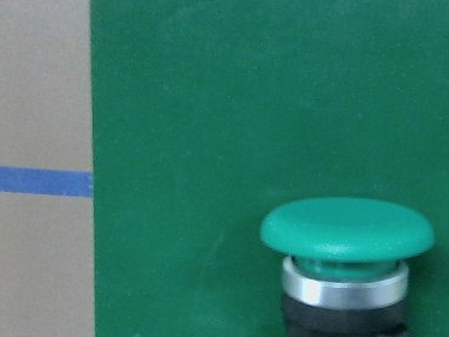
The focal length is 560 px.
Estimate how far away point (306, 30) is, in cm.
13.4
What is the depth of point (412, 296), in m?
0.143
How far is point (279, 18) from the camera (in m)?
0.134
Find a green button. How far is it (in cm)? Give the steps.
Location: (346, 239)
Edge pixels: (262, 238), (433, 238)
Size in the image = 433 - 262 = 171 px
Actual size ≈ 3.9 cm
Distance = focal length × actual size / size in the image = 560 × 3.9 / 171 = 12.8 cm
